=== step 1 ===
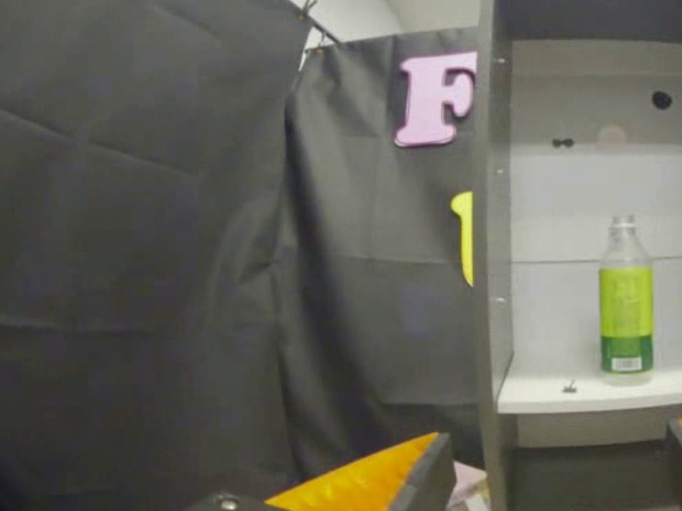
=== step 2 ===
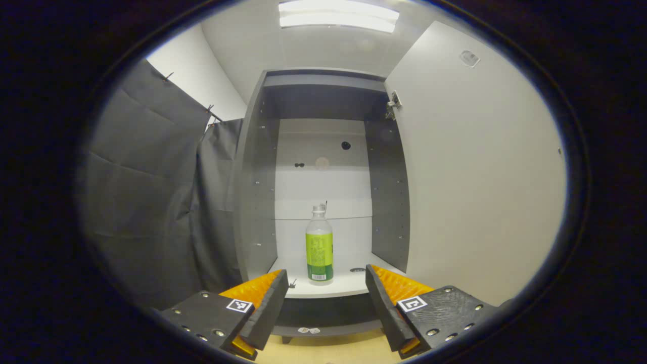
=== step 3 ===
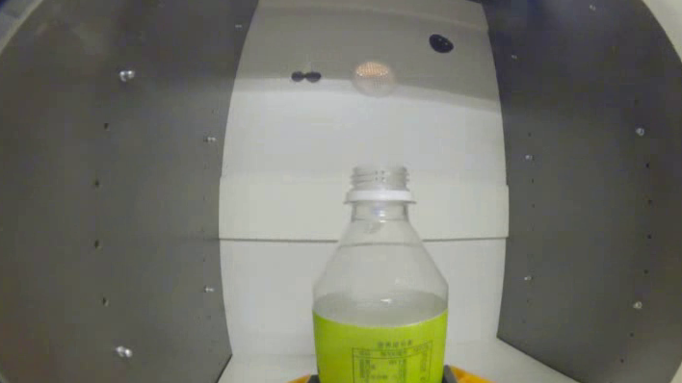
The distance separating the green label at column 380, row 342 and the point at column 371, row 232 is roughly 5.0 centimeters.
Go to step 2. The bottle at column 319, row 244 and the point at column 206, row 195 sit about 95.4 centimeters from each other.
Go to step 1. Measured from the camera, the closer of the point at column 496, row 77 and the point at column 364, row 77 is the point at column 496, row 77.
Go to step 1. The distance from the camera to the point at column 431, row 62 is 127.7 centimeters.
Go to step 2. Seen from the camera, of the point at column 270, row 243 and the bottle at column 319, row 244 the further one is the point at column 270, row 243.
